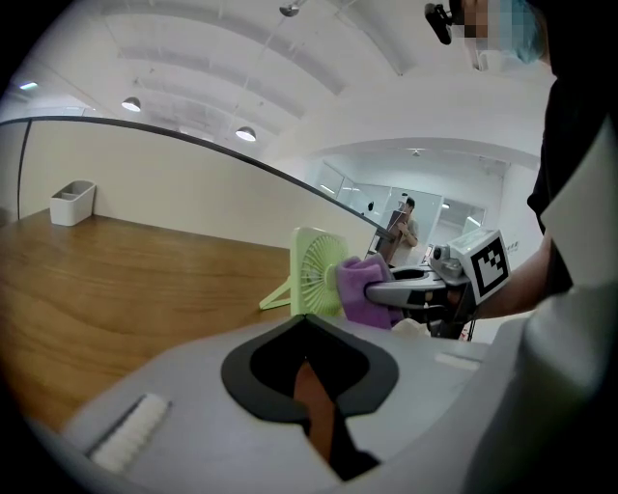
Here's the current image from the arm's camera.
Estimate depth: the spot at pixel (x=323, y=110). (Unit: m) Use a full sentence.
Along the camera's viewing axis, the spot at pixel (x=323, y=110) is 2.813 m out.

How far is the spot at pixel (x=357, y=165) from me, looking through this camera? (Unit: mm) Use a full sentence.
The range from the camera to the spot at pixel (x=357, y=165) is 4004 mm.

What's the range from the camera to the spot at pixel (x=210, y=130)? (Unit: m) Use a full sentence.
In camera coordinates, the spot at pixel (x=210, y=130) has a depth of 3.801 m.

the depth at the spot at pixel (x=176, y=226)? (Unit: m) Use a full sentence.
Relative to the camera, the spot at pixel (x=176, y=226) sits at a depth of 0.348 m.

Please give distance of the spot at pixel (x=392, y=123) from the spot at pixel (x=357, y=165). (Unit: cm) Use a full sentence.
The spot at pixel (x=357, y=165) lies at a distance from the spot at pixel (x=392, y=123) of about 259.0 cm.

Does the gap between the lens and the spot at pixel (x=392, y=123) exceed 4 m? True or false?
False

